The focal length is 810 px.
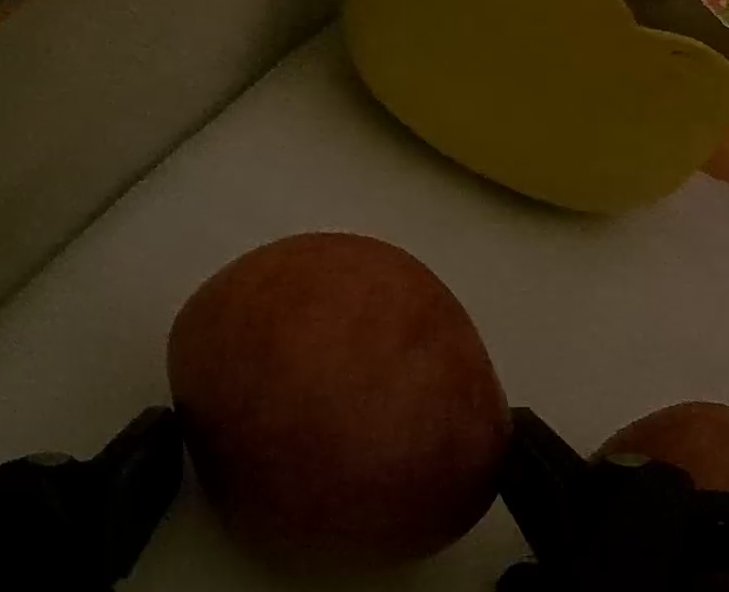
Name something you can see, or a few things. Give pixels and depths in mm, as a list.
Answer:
- round red apple (337, 399): 123 mm

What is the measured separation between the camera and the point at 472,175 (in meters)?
0.33

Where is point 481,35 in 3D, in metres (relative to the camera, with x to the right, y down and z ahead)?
(0.039, -0.086, 0.258)

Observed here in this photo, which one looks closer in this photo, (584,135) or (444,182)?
(584,135)

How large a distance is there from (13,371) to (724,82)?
9.07 inches

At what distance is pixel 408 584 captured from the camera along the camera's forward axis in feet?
0.56

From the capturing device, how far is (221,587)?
0.15 m

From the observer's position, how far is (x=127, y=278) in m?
0.21

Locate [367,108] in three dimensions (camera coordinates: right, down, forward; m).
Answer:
(0.002, -0.078, 0.334)

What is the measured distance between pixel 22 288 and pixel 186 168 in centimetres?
8.1

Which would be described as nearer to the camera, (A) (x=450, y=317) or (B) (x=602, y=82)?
(A) (x=450, y=317)

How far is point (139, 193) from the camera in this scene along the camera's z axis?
0.23 metres

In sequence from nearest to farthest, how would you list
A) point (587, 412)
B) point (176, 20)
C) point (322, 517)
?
point (322, 517) → point (176, 20) → point (587, 412)

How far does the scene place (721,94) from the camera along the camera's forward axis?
25.3cm

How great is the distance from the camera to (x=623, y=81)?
24.9 centimetres

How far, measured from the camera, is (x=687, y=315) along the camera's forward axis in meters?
0.31

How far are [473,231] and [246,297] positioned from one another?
173mm

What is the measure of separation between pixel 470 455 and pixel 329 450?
0.02 metres
